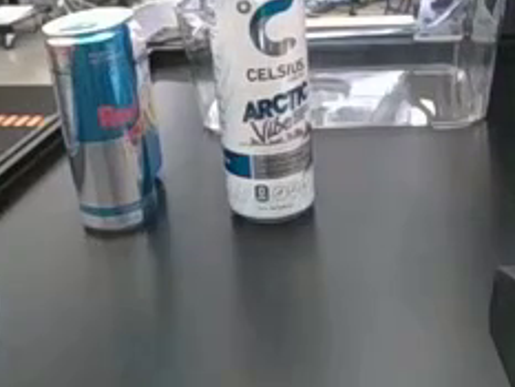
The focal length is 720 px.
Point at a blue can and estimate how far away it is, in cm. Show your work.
Location: (104, 120)
Opposite edges: (88, 9), (128, 231)
Size in pixels = √((128 − 88)² + (231 − 9)²) = 226 px
Actual size ≈ 14.5 cm
Depth = focal length × actual size / size in pixels = 720 × 14.5 / 226 = 46.2 cm
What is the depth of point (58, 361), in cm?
36.5
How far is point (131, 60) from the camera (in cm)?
44.6
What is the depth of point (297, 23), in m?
0.42
